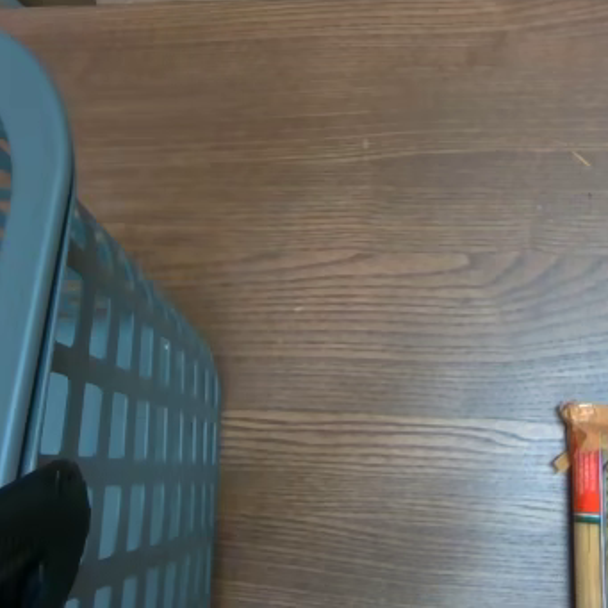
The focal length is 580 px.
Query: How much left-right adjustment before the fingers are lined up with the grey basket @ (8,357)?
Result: 3.8 inches left
